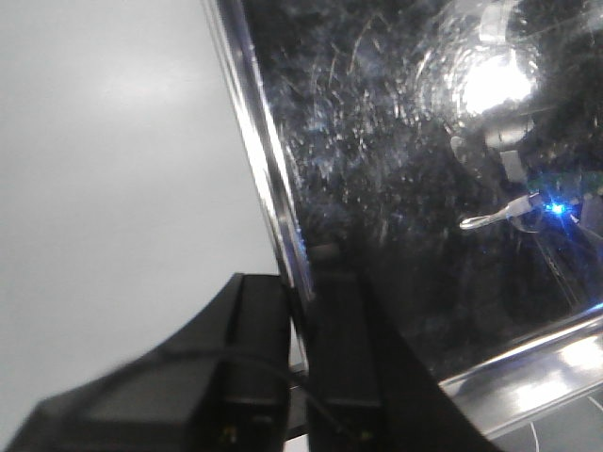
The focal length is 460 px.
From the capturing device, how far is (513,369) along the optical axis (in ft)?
0.451

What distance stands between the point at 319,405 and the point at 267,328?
2.8 centimetres

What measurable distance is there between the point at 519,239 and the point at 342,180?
5.7cm

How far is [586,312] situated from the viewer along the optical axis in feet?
0.479

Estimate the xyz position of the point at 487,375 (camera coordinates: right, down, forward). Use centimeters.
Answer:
(5.8, 5.0, 13.7)

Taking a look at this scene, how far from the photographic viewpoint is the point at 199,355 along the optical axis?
0.080m

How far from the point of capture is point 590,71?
0.135m

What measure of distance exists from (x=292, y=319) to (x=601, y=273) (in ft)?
0.340

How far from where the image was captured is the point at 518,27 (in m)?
0.129

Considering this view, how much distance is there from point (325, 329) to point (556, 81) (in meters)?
0.098

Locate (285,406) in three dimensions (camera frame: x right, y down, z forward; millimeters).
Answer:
(-1, 36, 84)

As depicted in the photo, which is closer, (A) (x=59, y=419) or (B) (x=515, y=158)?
(A) (x=59, y=419)

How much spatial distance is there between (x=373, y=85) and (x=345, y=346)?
0.229 feet

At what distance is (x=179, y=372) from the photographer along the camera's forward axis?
7.3 centimetres

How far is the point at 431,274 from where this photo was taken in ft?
0.440

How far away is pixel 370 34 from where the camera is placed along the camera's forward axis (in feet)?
0.402

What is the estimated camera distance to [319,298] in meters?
0.103

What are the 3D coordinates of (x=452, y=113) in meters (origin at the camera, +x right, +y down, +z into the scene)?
(0.044, -0.024, 0.127)

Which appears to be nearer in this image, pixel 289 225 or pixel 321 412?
pixel 321 412

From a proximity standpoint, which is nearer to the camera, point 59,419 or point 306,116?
point 59,419

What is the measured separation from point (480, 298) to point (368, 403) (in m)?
0.081
